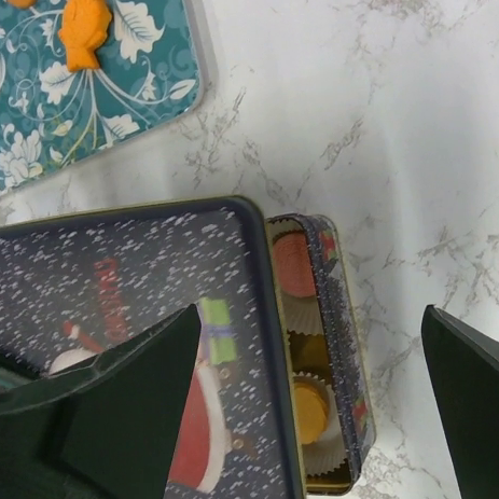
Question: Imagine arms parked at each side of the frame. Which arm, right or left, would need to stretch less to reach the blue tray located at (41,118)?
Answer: left

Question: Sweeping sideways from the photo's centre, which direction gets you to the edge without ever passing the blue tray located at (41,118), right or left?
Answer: right

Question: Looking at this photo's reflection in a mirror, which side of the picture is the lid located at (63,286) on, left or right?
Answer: right

